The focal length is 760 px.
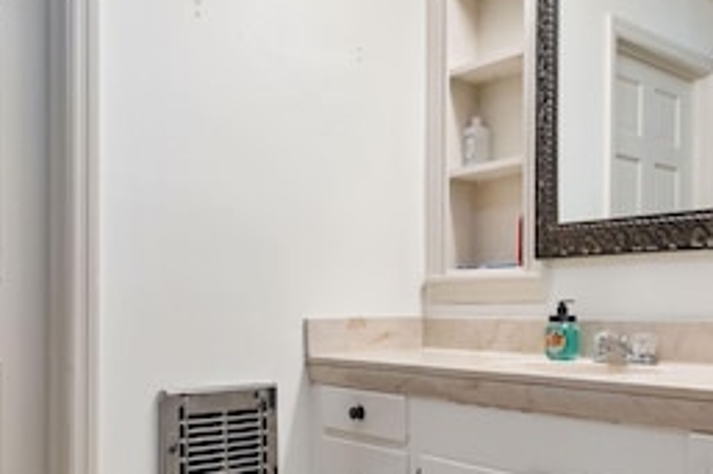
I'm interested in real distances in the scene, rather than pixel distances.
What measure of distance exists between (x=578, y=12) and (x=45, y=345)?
5.33 feet

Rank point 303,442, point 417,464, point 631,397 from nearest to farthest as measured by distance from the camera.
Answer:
point 631,397 → point 417,464 → point 303,442

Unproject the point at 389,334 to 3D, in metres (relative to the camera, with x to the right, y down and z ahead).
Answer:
(0.11, 0.31, 2.36)

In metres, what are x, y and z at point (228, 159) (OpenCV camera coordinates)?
(-0.32, -0.19, 2.10)

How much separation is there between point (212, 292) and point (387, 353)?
520 millimetres

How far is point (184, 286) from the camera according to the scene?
2.00 meters

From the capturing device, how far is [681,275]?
1838 millimetres

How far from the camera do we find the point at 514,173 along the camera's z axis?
2379 millimetres

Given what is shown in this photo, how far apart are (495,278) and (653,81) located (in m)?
0.70

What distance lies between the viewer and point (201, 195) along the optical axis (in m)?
2.05

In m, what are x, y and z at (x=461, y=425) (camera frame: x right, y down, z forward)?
(0.25, 0.43, 1.68)

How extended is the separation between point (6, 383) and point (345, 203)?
1017mm

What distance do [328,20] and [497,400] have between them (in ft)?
4.20

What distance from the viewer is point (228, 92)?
2.12m

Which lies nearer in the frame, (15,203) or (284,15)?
(15,203)

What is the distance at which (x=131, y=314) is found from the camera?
1.90m

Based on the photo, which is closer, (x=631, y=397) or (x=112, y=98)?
(x=631, y=397)

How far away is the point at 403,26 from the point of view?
251cm

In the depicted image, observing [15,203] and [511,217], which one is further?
[511,217]

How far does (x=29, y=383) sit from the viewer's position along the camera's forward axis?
184 centimetres

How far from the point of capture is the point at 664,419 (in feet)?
4.21

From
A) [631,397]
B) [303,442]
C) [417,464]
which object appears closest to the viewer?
[631,397]

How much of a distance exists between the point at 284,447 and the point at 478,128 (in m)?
1.16
